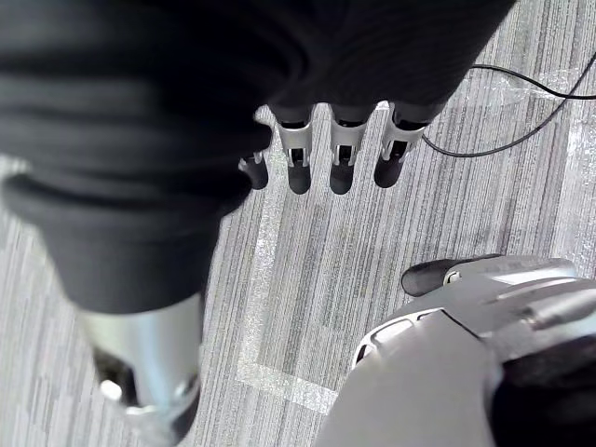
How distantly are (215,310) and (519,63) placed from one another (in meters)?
0.826

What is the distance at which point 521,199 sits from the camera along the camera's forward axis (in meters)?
0.515

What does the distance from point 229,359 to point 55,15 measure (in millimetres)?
735

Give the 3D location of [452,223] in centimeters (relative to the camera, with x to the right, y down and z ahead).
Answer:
(30.9, -2.1, 54.3)

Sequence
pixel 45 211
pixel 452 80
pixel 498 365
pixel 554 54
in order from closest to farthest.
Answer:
pixel 45 211 < pixel 452 80 < pixel 498 365 < pixel 554 54

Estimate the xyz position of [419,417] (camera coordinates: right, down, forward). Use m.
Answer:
(0.050, 0.072, 0.110)

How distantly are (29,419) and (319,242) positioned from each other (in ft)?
3.961

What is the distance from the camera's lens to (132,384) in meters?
0.065

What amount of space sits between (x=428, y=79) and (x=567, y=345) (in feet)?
0.387

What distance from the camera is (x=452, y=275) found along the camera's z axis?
19.9 cm

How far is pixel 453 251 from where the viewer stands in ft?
1.773

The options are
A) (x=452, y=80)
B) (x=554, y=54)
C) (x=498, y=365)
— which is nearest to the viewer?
(x=452, y=80)

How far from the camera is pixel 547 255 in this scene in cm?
49.8

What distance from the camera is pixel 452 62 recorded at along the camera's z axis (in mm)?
74

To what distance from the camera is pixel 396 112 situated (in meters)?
0.116

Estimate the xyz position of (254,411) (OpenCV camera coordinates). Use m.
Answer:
(-0.086, 0.410, 0.649)

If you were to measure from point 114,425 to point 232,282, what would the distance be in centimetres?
56.1

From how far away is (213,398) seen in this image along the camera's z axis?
2.265ft

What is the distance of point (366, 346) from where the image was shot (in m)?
0.166

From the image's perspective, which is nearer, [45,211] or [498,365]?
[45,211]

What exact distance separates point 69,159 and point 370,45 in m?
0.066

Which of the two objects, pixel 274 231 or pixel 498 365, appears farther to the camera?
pixel 274 231
